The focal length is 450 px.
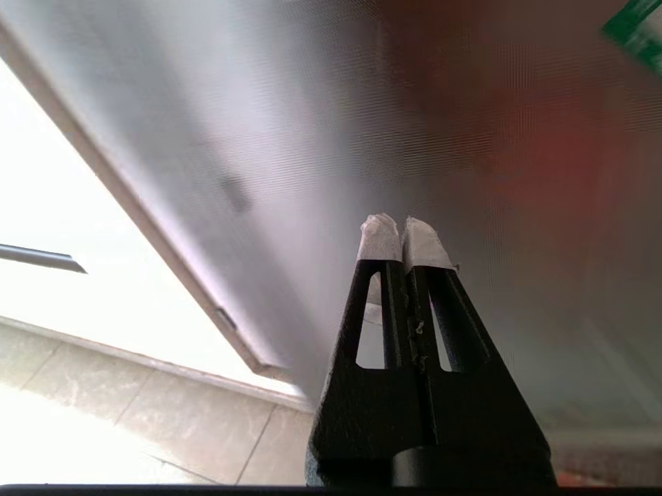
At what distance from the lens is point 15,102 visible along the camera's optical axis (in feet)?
2.740

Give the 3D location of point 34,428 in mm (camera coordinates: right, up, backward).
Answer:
(-1152, -703, -1811)

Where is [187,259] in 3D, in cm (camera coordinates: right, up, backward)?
(-33.7, -2.6, -108.0)

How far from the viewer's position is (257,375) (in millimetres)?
1421

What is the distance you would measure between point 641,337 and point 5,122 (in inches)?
42.53

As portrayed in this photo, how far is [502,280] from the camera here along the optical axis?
378 millimetres

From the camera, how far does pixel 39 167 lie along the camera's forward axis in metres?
0.974

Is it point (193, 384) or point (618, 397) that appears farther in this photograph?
point (193, 384)

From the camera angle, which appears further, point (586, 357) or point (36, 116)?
point (36, 116)

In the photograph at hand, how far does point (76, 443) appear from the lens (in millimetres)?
1692

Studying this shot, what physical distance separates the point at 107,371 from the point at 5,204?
82.1cm

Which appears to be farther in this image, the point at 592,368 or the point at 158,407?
the point at 158,407

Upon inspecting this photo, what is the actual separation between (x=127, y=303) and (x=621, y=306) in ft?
4.469

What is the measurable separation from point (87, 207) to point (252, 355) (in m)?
0.638

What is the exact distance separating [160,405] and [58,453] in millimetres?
406

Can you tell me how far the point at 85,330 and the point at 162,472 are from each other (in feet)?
2.239

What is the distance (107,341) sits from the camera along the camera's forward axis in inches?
72.58

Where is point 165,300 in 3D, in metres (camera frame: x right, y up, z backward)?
(-0.447, -0.141, -1.250)

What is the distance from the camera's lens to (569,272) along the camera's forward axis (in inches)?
13.24

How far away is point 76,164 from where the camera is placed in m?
0.907

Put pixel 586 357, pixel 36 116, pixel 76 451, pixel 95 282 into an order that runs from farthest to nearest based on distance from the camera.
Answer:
pixel 76 451 → pixel 95 282 → pixel 36 116 → pixel 586 357

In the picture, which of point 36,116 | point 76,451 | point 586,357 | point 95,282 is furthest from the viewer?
point 76,451

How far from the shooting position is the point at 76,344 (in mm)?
2058
